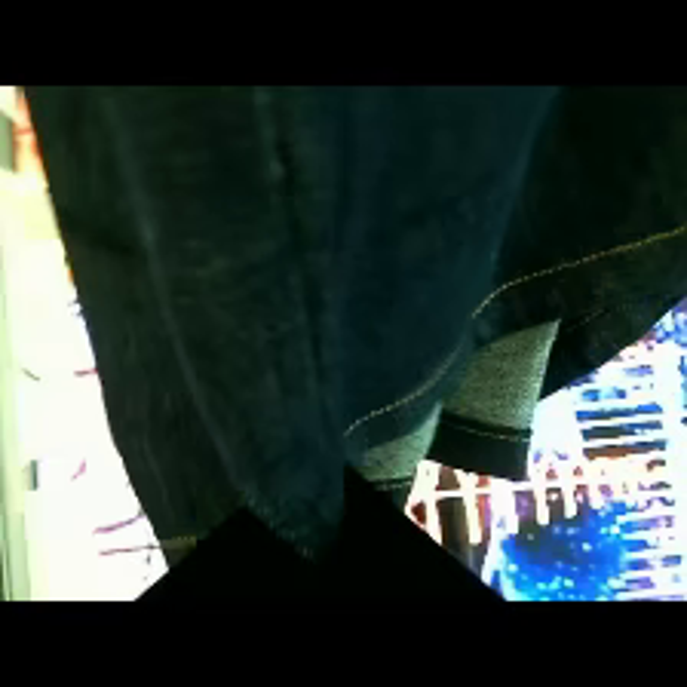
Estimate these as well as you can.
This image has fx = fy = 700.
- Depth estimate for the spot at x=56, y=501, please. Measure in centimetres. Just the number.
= 26.1
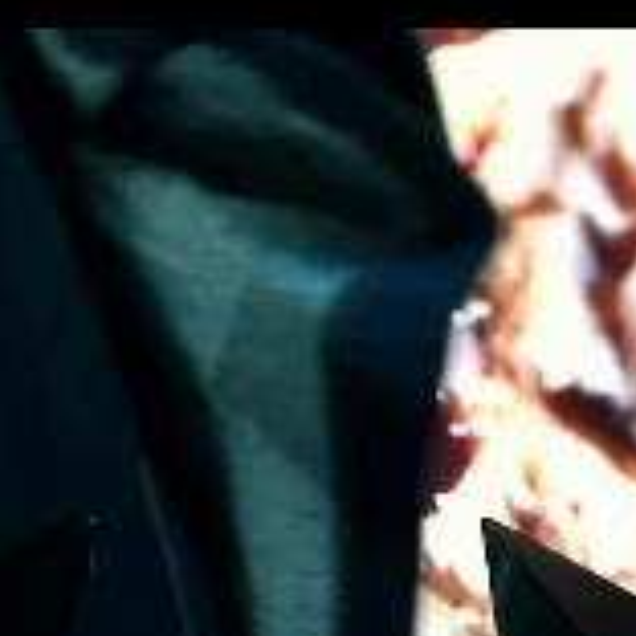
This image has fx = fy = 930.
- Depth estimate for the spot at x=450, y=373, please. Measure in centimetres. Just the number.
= 19.7
